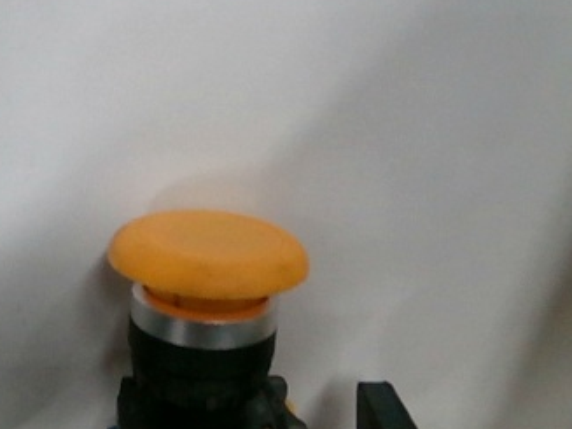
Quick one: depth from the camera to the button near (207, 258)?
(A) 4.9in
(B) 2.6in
(A) 4.9in
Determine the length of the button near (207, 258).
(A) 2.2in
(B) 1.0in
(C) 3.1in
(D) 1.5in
(D) 1.5in
